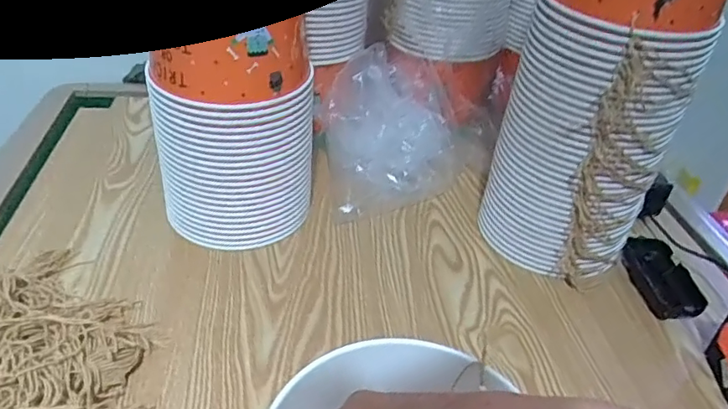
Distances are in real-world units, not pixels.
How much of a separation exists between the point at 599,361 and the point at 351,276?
0.847ft

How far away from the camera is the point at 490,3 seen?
728mm

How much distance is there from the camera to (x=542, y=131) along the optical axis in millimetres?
562

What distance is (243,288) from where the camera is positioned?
1.877 feet

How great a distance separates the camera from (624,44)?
474 mm

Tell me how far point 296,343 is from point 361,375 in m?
0.183

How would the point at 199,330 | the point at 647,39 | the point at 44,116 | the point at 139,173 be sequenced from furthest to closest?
the point at 44,116 > the point at 139,173 > the point at 199,330 > the point at 647,39

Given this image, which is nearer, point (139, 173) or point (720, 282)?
point (720, 282)

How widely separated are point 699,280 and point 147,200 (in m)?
0.641

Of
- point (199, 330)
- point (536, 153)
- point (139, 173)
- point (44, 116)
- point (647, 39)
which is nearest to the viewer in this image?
point (647, 39)

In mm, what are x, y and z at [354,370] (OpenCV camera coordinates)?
(-6, 104, 352)

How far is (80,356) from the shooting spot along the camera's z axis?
0.445 m

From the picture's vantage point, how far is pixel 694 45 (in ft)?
1.579

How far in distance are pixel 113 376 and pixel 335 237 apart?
0.275 m

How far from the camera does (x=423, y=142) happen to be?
2.453ft

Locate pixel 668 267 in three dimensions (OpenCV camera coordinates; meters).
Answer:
(0.347, 0.072, 0.644)

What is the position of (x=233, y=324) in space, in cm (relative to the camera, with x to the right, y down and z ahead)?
(-12.3, 11.4, 53.3)

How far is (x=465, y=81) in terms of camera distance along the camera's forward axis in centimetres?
80.9

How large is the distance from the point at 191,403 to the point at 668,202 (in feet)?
2.195

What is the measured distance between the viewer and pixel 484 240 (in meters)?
0.677

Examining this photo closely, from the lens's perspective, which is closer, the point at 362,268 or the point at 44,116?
the point at 362,268

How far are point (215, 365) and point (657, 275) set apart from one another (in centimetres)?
48.6
